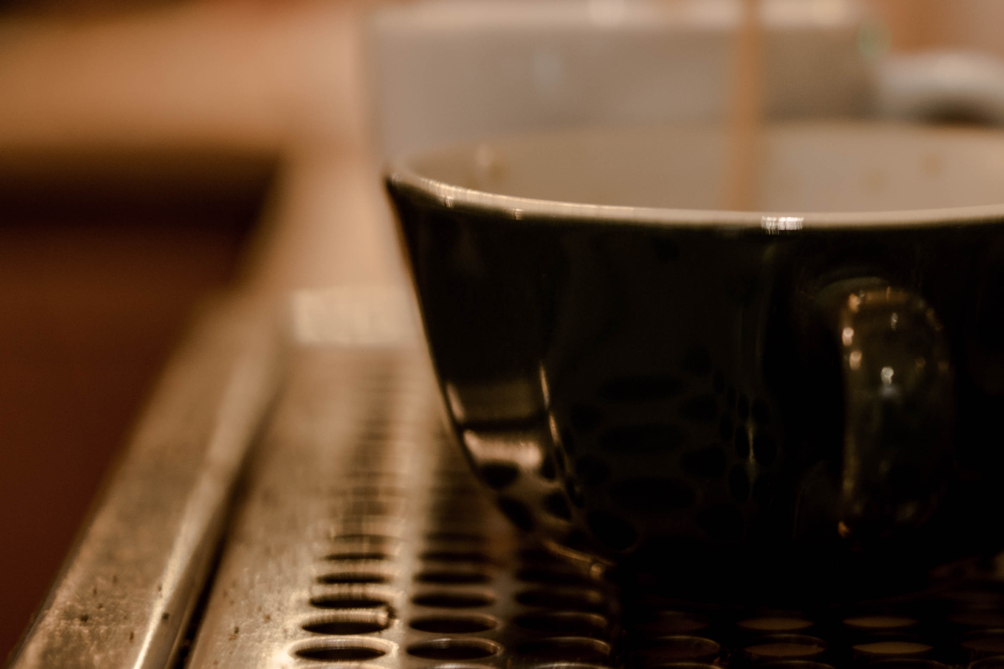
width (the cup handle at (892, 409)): 0.012m
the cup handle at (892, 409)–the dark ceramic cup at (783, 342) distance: 0.018m
